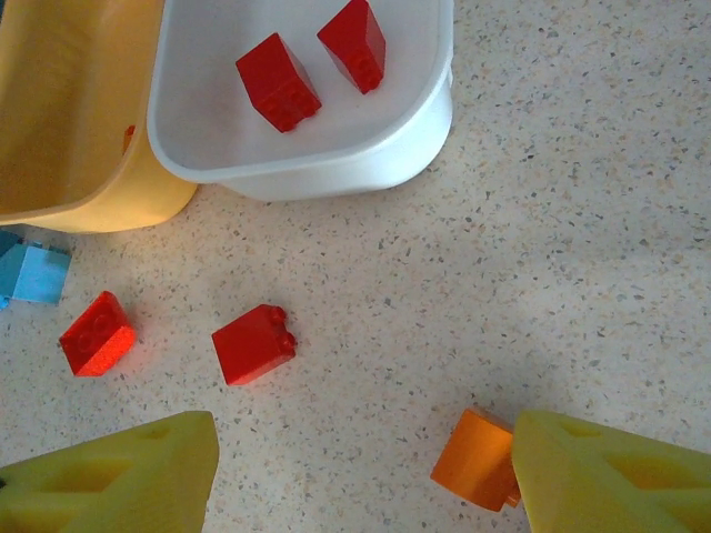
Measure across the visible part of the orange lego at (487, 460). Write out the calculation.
Real size ≈ 3.3 cm
Edge pixels: (468, 499), (506, 424)
Apparent size = √((506 − 468)² + (499 − 424)²) = 84 px
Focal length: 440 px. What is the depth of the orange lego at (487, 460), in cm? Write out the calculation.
Depth = focal length × real size ÷ apparent size = 440 × 3.3 ÷ 84 = 17.3 cm
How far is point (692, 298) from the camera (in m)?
0.178
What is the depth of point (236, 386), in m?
0.252
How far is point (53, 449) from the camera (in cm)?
29.7
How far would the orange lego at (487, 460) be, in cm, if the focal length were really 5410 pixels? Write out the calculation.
Depth = focal length × real size ÷ apparent size = 5410 × 3.3 ÷ 84 = 212.5 cm
